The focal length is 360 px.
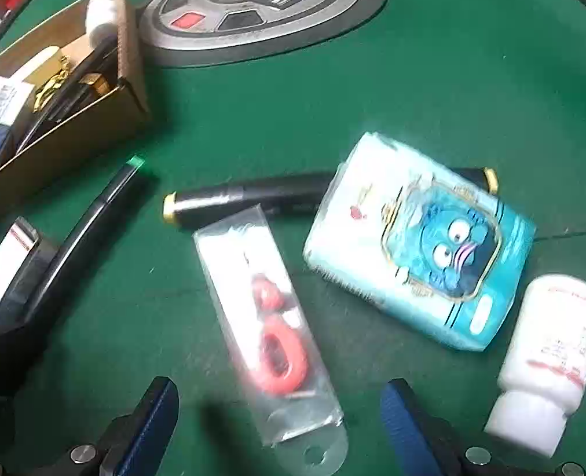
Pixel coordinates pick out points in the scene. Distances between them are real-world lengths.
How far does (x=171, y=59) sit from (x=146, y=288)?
167 mm

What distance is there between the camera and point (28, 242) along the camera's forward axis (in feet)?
0.439

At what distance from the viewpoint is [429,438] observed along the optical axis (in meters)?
0.073

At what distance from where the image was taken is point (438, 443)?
71 millimetres

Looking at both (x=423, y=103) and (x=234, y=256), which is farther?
(x=423, y=103)

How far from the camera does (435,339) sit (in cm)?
12.7

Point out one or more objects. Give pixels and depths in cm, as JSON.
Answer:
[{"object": "blue tissue pack", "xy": [423, 249], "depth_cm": 11.8}, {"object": "yellow cap", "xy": [170, 208], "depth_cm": 14.7}, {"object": "round grey console", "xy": [255, 6], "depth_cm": 23.7}, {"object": "white bottle", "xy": [545, 353], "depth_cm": 9.2}]

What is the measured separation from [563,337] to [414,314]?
5.6 cm

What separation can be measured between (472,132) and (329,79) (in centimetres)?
8.5

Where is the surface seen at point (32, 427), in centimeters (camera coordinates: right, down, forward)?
(-13.2, 9.0, 12.4)

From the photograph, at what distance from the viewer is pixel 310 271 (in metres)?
0.144

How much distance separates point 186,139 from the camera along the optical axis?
182mm

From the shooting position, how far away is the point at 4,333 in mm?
116

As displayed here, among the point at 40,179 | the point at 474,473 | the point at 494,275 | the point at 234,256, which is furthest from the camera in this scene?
the point at 40,179

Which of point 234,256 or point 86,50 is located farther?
point 86,50

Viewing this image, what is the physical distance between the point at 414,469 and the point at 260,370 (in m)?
0.065

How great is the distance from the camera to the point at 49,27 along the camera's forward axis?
24.0 centimetres

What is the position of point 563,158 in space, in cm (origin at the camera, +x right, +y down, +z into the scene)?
(15.4, -5.2, 15.7)
